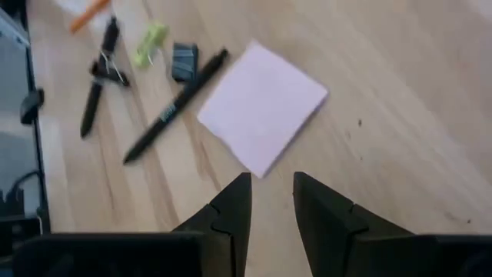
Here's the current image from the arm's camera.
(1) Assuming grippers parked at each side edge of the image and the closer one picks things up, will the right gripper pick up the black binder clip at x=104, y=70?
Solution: No
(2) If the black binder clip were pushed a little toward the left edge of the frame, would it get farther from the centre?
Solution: Yes
